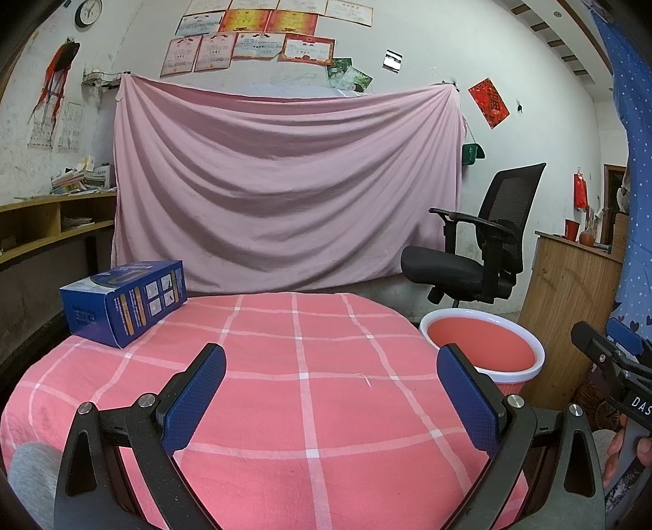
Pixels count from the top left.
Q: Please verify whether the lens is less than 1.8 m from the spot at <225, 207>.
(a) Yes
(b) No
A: (a) Yes
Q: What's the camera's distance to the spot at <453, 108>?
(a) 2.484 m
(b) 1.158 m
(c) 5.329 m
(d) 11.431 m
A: (b) 1.158 m
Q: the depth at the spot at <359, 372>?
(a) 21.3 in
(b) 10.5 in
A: (b) 10.5 in
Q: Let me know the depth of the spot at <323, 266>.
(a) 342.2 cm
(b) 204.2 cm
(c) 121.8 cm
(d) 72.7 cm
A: (c) 121.8 cm
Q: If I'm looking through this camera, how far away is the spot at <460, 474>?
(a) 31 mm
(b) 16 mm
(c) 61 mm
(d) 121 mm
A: (d) 121 mm
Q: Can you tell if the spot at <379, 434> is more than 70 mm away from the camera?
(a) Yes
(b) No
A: (a) Yes
